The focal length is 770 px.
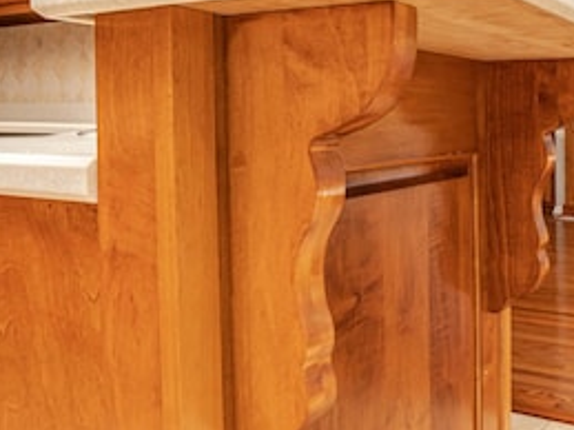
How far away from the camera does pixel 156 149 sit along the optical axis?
536 mm

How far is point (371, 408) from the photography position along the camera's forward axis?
792 mm

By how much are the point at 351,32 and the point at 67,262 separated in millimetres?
307

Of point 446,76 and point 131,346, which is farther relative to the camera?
point 446,76

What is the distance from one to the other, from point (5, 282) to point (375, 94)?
0.40 metres

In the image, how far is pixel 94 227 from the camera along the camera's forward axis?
61cm

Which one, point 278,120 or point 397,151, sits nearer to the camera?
point 278,120

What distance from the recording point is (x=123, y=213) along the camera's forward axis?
1.85 feet

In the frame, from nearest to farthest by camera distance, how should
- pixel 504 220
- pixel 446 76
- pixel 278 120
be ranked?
1. pixel 278 120
2. pixel 446 76
3. pixel 504 220

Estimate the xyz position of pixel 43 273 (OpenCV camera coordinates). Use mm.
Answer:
(-205, 48, 665)

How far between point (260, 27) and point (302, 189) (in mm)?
120

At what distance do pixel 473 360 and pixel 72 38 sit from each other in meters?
2.91

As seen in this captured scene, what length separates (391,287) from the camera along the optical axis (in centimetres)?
81

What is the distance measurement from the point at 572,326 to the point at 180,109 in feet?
11.2

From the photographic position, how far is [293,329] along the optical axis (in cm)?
56

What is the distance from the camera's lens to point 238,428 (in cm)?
60

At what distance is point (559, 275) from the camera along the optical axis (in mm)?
4741

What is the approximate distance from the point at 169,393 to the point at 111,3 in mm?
274

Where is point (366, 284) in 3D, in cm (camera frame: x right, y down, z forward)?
(8, 7, 76)

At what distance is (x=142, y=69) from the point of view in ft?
1.76

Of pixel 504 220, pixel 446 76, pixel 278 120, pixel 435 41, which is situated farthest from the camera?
pixel 504 220

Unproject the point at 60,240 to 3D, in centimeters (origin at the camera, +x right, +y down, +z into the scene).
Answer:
(-19, 2, 65)
